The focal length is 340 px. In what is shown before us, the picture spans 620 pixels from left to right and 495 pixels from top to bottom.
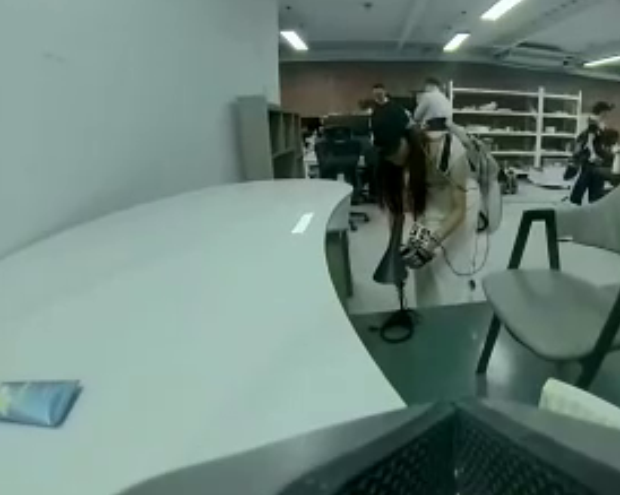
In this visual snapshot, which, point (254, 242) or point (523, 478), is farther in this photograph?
point (254, 242)

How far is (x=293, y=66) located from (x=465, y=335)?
5.04 metres

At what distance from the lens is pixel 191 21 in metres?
1.11

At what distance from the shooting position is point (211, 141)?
4.465ft

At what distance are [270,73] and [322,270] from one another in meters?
2.08

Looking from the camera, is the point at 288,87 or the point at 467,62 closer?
the point at 467,62

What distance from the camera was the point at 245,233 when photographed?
51.1 centimetres

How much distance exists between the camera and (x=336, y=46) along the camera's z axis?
188.73 inches

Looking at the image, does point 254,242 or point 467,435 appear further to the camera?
point 254,242

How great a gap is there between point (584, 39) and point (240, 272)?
5.55 meters

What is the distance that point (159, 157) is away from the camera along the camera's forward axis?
1.02 meters

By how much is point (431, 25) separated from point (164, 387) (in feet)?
17.46

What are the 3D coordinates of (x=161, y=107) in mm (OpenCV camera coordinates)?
(-454, -395, 1010)

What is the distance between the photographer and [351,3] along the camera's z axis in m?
3.80

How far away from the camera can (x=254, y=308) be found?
0.996 ft

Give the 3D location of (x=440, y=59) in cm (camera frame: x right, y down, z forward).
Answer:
(166.9, -271.8, 423.4)

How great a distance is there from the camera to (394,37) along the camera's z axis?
14.697 ft
